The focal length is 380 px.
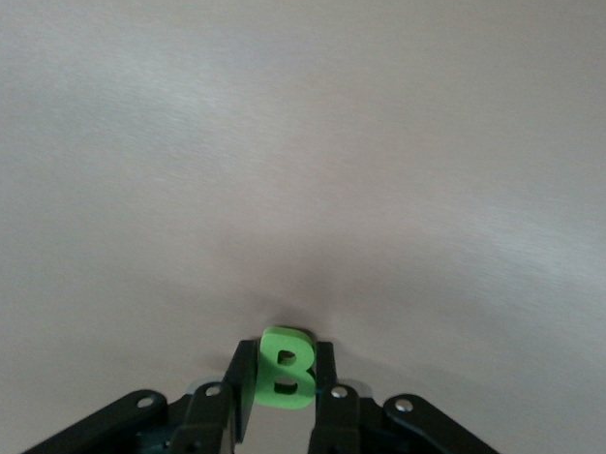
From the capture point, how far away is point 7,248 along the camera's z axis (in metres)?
0.16

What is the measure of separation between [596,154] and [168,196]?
7.12 inches

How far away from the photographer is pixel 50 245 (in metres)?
0.16

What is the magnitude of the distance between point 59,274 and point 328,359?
0.12 m

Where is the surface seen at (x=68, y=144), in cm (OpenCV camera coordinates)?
(-9.7, -3.4, 15.6)

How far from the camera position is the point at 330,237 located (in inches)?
6.27

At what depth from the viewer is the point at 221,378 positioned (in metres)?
0.17

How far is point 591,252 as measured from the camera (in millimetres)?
159

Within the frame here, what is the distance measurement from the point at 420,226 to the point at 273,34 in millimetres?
99

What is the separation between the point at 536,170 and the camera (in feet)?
0.51

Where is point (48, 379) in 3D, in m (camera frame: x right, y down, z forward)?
(-0.113, 0.068, 0.166)

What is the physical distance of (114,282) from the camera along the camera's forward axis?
16.2 centimetres

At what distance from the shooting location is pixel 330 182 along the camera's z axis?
157mm

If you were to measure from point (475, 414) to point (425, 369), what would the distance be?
32 millimetres

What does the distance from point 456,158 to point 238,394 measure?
0.12 metres

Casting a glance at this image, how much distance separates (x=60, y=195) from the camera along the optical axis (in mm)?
158

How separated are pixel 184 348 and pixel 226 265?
0.04 m

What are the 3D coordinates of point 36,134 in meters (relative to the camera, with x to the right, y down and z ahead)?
(-0.110, -0.038, 0.156)
